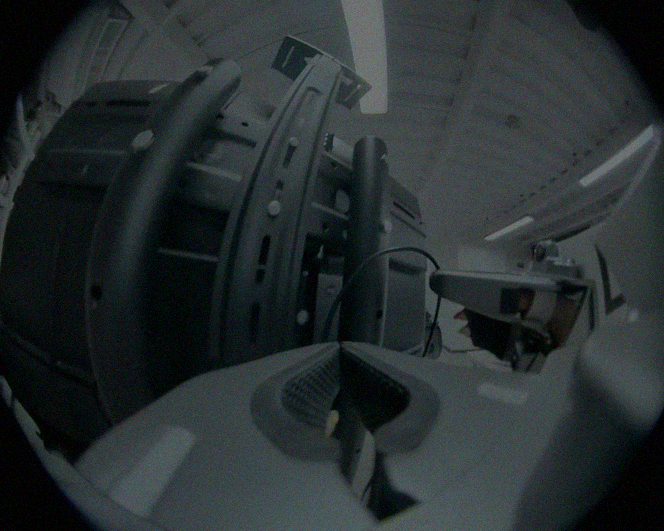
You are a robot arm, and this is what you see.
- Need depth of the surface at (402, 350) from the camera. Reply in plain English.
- Approximately 15.3 inches.
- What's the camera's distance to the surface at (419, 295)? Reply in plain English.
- Looks like 18.5 inches.
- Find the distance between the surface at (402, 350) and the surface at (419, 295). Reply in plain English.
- It comes to 7.3 inches.
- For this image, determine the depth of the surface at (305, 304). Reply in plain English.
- The camera is 8.2 inches from the surface at (305, 304).
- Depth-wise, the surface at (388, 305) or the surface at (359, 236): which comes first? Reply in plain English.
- Should be the surface at (359, 236).
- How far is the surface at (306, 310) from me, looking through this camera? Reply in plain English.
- 8.2 inches or so.
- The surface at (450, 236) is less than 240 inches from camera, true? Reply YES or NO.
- YES
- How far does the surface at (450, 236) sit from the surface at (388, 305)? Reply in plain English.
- roughly 152.6 inches
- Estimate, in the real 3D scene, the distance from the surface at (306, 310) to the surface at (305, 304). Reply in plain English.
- Roughly 0.3 inches in a straight line.
